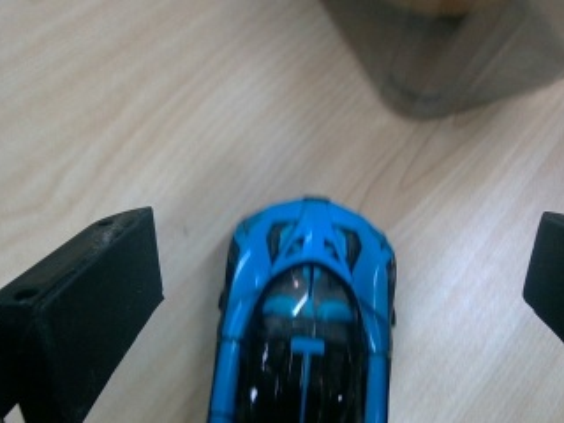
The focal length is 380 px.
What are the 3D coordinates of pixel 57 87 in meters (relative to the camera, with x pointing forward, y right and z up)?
(0.205, -0.116, 0.064)

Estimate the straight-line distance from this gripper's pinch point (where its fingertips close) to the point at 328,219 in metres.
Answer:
0.044

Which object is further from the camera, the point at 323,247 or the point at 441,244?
the point at 441,244

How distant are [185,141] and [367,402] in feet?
0.466

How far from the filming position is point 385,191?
185 mm

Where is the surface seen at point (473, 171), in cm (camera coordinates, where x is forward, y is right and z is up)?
(18.9, 9.8, 2.0)

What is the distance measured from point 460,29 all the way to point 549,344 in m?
0.179

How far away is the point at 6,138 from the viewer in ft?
0.638

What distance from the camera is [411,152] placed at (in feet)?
0.632

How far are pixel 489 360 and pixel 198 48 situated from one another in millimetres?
212

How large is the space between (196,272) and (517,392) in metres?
0.147

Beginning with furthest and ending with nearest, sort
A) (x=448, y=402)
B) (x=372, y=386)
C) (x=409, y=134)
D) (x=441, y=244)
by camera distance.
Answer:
(x=409, y=134) → (x=441, y=244) → (x=448, y=402) → (x=372, y=386)

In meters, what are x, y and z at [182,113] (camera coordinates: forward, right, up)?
(0.199, -0.051, 0.050)

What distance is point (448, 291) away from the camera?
6.63 inches

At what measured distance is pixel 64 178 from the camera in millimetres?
187

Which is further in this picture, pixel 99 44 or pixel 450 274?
pixel 99 44

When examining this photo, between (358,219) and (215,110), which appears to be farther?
(215,110)

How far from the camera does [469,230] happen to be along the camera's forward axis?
178mm

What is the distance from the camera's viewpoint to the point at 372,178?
187 millimetres

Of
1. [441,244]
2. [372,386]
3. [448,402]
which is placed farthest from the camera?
[441,244]

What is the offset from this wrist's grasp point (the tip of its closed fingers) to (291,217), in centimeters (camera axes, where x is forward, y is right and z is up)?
(4.6, -1.3, 0.5)

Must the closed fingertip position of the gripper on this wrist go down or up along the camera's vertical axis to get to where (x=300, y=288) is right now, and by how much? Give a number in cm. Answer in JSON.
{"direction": "down", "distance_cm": 2.1}

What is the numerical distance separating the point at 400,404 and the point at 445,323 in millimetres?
39

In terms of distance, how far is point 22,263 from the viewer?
0.173 m

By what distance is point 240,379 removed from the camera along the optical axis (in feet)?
0.437

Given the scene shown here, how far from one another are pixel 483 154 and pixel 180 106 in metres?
0.159

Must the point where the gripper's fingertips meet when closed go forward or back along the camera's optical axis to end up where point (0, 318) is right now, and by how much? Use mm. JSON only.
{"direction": "back", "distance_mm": 54}
